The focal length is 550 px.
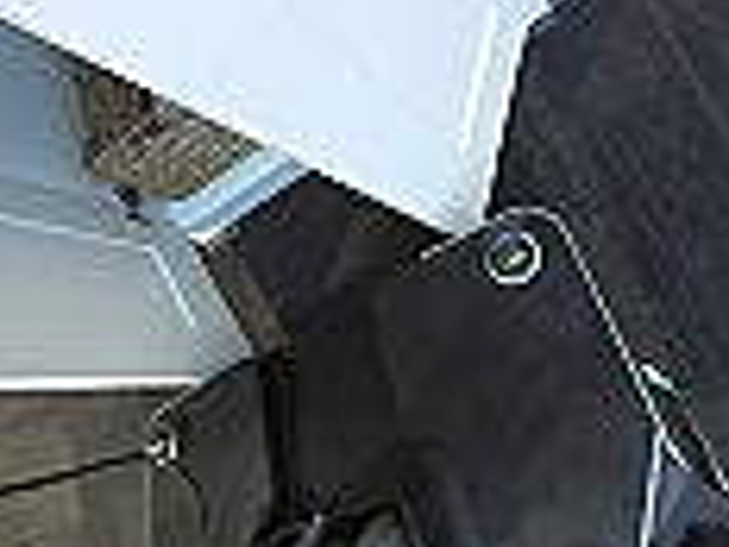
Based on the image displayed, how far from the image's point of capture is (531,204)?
0.811 meters

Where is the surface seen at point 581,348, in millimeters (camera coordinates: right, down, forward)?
(194, 68, 476)

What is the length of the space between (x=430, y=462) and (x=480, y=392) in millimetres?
86

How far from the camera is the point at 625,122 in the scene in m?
0.752

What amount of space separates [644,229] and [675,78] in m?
0.213

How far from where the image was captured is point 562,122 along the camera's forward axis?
803mm

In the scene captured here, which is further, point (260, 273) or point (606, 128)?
point (260, 273)

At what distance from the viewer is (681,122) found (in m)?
0.712

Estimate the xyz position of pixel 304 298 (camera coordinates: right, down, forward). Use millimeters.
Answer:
(-108, 47, 1025)

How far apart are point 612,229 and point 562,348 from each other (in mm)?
332

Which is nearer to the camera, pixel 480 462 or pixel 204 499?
pixel 480 462

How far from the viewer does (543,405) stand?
0.484 meters

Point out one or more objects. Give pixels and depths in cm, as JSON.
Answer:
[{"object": "round silver fitting", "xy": [518, 254], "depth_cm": 51.6}]

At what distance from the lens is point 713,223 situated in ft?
2.202

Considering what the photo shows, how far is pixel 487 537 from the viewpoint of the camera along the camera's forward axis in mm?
481

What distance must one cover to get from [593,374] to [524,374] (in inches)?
2.48

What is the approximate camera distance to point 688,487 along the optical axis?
41.9 cm

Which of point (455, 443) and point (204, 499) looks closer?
point (455, 443)
